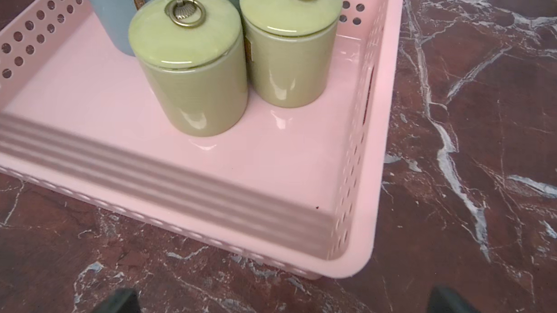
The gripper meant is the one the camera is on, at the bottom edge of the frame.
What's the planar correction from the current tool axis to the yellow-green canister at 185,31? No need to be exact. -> 7 cm to the left, then 5 cm up.
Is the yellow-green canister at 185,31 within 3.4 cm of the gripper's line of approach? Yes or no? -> No.
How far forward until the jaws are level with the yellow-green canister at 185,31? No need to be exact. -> 15 cm.
